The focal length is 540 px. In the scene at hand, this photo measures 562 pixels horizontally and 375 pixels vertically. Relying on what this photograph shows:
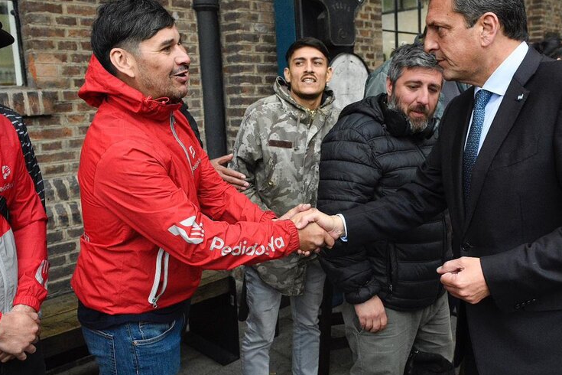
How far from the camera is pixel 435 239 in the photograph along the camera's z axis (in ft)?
8.08

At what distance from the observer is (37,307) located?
2122 mm

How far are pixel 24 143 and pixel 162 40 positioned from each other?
828mm

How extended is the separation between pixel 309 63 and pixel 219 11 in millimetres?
1817

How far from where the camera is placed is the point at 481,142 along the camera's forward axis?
1.77 m

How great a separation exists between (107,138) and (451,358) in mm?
2081

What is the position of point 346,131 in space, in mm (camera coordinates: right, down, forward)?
(307, -262, 2500)

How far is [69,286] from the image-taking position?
12.6 ft

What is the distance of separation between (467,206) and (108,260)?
1317mm

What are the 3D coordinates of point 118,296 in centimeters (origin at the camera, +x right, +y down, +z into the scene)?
(-61, 41, 202)

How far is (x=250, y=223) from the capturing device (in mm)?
2193

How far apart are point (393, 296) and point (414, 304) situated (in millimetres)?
105

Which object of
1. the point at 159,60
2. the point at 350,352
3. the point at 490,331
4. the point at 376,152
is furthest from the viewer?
the point at 350,352

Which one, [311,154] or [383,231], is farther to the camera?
[311,154]

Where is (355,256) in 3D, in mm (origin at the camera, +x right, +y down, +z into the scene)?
(334, 311, 2398)

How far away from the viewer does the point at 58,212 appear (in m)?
3.77

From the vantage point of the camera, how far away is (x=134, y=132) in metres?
1.97

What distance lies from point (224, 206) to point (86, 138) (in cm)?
75

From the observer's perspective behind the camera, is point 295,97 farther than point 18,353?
Yes

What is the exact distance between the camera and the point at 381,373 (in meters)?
2.38

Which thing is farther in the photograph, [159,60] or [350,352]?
[350,352]

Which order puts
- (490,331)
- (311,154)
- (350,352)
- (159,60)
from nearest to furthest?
1. (490,331)
2. (159,60)
3. (311,154)
4. (350,352)

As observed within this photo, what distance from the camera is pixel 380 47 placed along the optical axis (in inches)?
236
